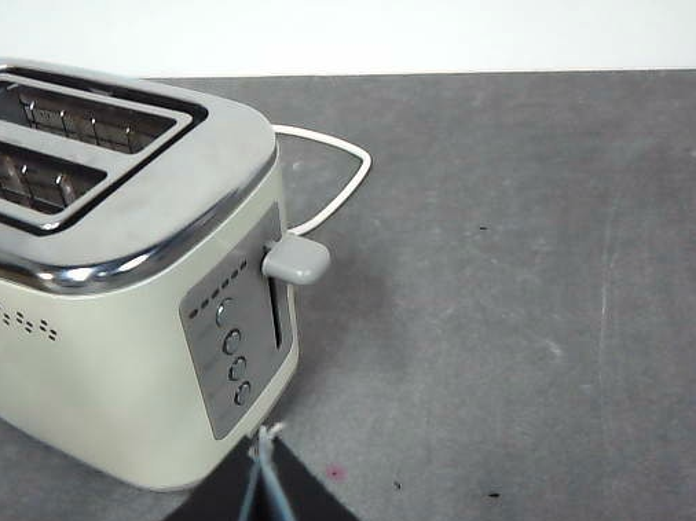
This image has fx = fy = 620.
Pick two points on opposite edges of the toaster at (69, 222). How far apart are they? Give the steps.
Real span ≈ 21.3 cm
Opposite edges: (9, 421), (113, 77)
Span in the image = √((113 − 9)² + (421 − 77)²) = 359 px
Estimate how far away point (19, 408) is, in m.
0.359
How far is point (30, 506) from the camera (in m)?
0.376
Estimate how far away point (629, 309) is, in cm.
43.7
